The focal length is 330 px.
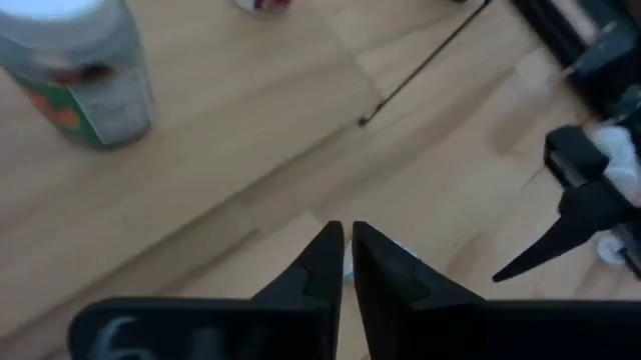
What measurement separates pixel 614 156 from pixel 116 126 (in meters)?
0.58

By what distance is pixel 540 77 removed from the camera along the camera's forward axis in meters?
0.52

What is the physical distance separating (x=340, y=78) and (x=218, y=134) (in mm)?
132

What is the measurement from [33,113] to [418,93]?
1.232 feet

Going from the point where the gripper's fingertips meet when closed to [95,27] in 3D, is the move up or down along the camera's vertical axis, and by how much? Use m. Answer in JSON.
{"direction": "up", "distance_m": 0.086}

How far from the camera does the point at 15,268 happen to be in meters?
0.19

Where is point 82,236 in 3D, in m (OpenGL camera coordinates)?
(-0.152, -0.034, -0.204)

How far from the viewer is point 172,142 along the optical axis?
24.1 centimetres

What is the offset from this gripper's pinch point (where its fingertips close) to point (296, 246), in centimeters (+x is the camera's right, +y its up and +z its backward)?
(-3.3, -3.9, -18.5)

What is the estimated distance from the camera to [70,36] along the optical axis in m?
0.13

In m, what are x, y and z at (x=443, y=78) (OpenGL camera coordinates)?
(0.162, 0.141, -0.435)

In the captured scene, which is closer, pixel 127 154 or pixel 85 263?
pixel 85 263

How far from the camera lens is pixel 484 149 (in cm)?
41.8

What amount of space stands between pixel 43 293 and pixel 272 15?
279 mm

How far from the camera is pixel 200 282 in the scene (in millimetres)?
259

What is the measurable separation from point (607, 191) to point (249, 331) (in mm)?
251

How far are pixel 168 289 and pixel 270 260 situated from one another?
0.08 metres

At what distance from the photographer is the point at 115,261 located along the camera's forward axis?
0.675ft

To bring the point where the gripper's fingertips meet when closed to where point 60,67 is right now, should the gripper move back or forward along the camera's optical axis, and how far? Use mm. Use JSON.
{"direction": "forward", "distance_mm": 33}

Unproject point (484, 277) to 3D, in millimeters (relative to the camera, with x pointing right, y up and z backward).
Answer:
(178, -104, -354)

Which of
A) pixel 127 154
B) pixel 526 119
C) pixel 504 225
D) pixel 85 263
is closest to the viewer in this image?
pixel 85 263

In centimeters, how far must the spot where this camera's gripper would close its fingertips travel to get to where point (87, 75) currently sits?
14.5

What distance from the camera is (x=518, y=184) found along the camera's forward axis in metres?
0.42

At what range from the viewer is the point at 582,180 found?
21.4 centimetres

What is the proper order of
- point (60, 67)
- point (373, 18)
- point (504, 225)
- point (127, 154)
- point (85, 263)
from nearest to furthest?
point (60, 67)
point (85, 263)
point (127, 154)
point (504, 225)
point (373, 18)

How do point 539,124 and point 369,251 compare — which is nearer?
point 369,251

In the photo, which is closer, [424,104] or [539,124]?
[424,104]
